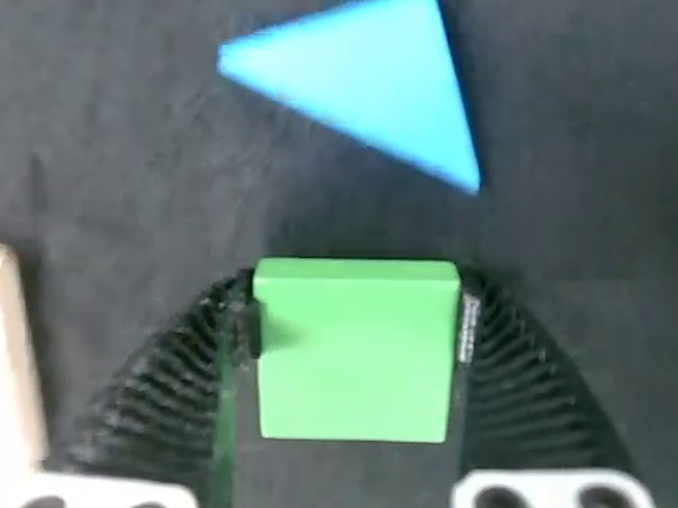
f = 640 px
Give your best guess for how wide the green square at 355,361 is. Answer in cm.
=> Something like 4 cm.
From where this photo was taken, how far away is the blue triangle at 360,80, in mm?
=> Roughly 102 mm.
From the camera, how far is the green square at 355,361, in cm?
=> Roughly 12 cm.
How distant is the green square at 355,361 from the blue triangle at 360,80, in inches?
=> Looks like 2 in.
